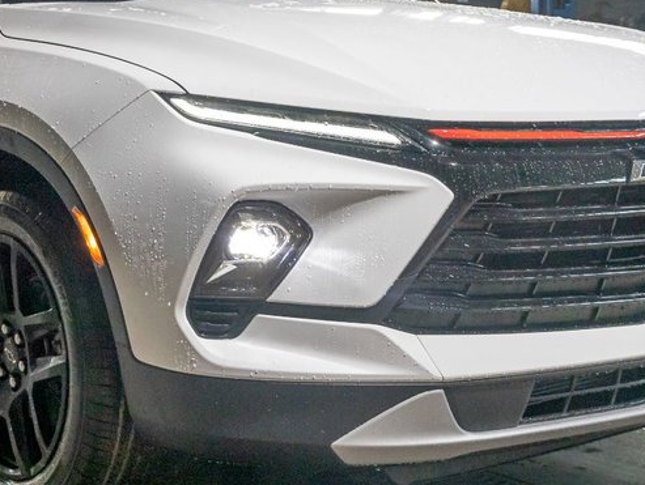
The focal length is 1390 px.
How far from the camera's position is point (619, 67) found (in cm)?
283

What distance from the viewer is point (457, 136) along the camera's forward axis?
7.96ft

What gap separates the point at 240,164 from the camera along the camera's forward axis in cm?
236

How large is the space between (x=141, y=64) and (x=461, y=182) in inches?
25.0

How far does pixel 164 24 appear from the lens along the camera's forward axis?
8.91 feet

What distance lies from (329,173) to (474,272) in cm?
31

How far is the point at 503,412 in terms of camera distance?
2495 mm

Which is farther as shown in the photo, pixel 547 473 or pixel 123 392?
pixel 547 473

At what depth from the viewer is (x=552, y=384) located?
255 centimetres

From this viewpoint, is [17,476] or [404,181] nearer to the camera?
[404,181]

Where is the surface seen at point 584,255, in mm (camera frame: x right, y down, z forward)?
(471, 23, 2559)

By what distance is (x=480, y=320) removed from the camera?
2454 mm

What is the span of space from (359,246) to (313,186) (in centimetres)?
13

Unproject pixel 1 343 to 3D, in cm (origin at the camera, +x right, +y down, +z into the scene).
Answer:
(-67, 21, 286)

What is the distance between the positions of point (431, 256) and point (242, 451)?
48 centimetres

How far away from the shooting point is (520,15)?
3.34 meters

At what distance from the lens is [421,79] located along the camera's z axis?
2527 mm

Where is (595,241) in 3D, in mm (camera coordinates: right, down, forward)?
(491, -3, 2556)

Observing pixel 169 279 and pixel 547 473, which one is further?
pixel 547 473

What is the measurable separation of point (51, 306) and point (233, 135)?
0.56 m

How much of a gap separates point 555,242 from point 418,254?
0.28 m
